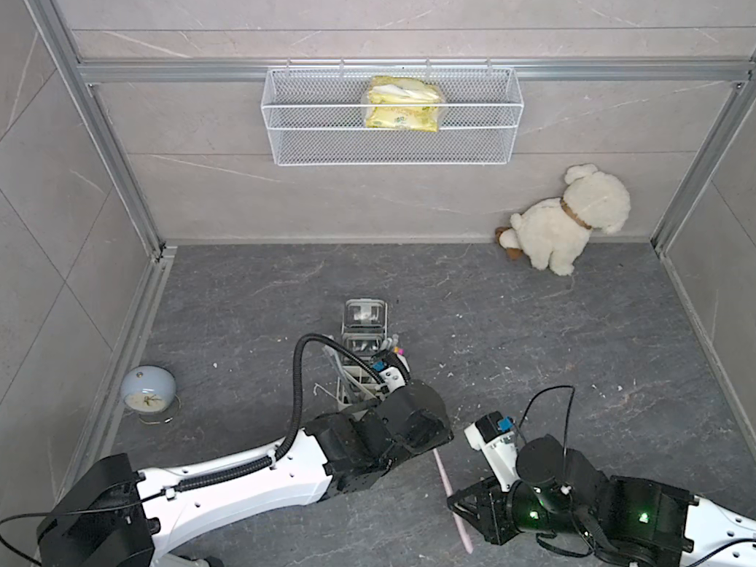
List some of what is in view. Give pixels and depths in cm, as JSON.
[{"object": "white wire mesh basket", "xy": [343, 116], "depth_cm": 91.8}, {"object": "yellow wipes packet", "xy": [395, 102], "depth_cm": 89.5}, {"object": "white plush dog toy", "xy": [552, 234], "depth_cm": 111.6}]
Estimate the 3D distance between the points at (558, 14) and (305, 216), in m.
0.652
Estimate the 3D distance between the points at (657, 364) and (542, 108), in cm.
54.2
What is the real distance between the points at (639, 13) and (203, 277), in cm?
97.1
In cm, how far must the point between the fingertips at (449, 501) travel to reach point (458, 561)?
14.9
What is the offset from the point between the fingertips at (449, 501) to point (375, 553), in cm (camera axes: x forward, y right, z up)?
8.5, -10.3, -11.5
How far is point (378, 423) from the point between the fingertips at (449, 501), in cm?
21.1
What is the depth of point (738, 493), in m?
0.872
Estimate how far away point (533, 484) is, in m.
0.556
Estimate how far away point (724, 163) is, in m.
1.065
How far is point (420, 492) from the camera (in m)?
0.873
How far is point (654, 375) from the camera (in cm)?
101.7
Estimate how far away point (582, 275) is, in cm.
117.2
